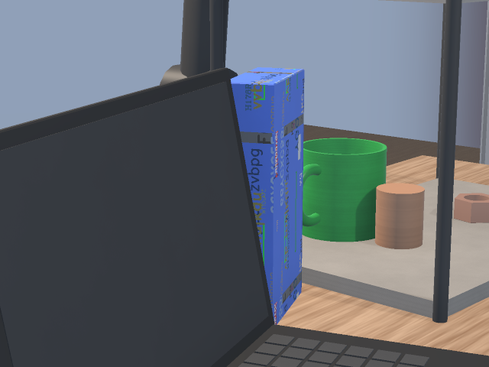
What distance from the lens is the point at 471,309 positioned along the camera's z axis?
845mm

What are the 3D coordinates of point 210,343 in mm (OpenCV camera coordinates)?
(-22, 102, 683)

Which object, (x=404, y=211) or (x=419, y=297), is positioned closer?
(x=419, y=297)

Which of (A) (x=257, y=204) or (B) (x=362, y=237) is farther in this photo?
(B) (x=362, y=237)

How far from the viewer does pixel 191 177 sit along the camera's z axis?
682mm

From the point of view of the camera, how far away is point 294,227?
84.3 cm

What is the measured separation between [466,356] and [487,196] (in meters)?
0.372

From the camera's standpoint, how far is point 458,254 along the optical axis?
3.088 ft

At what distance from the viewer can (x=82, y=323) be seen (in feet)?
1.816

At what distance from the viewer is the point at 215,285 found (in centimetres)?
69.8

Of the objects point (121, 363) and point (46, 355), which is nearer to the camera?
point (46, 355)

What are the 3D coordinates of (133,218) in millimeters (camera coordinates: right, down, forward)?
(-63, 20, 611)

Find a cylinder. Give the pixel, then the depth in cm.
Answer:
[399,215], 94.9 cm

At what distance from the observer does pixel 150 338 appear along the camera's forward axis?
24.21 inches

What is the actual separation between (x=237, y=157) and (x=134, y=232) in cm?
15.7

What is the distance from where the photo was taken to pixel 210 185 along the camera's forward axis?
27.80 inches

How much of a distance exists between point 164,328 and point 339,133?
19.337ft

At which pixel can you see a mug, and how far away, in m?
[341, 188], 0.967 m

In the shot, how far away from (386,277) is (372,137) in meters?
5.529
